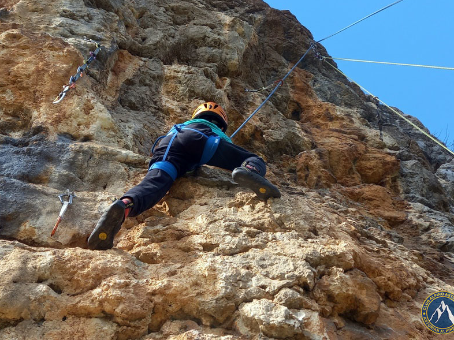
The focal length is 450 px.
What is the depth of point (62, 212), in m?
3.129
